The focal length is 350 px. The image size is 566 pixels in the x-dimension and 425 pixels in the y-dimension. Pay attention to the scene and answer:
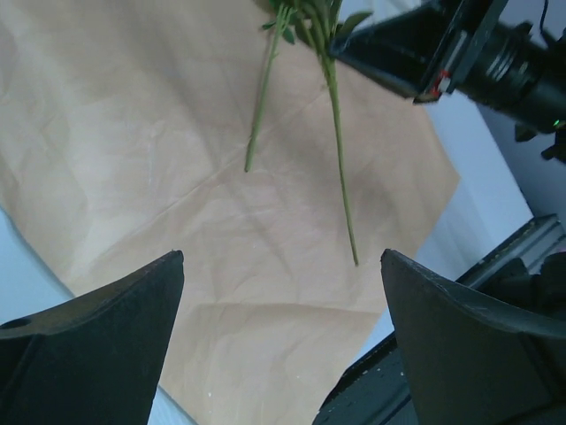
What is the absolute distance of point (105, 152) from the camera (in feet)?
1.090

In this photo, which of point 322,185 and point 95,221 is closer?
point 95,221

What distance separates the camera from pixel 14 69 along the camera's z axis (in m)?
0.306

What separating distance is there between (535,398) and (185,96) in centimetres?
41.2

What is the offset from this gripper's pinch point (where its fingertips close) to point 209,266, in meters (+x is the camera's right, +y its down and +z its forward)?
(-0.079, 0.035, 0.212)

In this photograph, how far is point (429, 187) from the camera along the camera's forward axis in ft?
1.840

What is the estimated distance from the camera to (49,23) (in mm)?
335

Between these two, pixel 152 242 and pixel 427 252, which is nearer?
pixel 152 242

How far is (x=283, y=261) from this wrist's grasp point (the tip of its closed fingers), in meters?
0.258

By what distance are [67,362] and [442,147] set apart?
645 mm

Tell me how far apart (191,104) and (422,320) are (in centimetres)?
36.9

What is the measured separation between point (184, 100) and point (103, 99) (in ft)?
0.283

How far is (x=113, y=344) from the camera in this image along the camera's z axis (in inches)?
3.45

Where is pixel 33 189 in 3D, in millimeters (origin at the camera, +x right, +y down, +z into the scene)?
(-220, -22, 297)

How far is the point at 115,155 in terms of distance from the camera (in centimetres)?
33.8

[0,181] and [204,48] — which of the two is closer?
[0,181]

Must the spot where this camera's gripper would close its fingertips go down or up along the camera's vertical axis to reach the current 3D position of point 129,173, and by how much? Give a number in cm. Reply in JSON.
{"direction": "up", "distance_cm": 6.0}

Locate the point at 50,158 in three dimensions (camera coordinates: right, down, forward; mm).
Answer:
(-210, -51, 306)

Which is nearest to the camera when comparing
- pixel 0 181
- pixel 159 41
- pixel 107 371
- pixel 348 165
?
pixel 107 371

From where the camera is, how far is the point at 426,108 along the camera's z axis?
61.9 cm

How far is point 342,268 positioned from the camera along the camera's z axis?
0.438 metres

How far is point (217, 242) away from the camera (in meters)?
0.374

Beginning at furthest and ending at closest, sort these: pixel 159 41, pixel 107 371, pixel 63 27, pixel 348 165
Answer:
pixel 348 165 > pixel 159 41 > pixel 63 27 > pixel 107 371

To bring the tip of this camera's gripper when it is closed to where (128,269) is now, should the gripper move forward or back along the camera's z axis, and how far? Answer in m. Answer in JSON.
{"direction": "forward", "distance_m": 0.174}

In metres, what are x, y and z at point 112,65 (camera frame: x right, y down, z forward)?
(-0.184, -0.160, 0.364)

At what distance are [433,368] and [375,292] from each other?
1.202ft

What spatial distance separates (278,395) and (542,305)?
385mm
